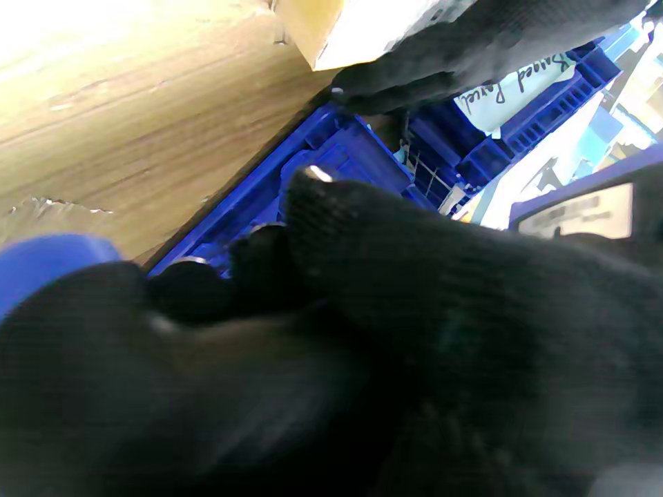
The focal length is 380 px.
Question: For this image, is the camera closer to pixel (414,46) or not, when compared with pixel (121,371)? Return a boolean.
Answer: False

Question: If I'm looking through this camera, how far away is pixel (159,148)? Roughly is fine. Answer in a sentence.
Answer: Pixel (159,148) has a depth from the camera of 233 millimeters.

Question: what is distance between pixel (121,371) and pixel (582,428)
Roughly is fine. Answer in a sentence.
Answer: Pixel (582,428) lies at a distance from pixel (121,371) of about 76 millimeters.

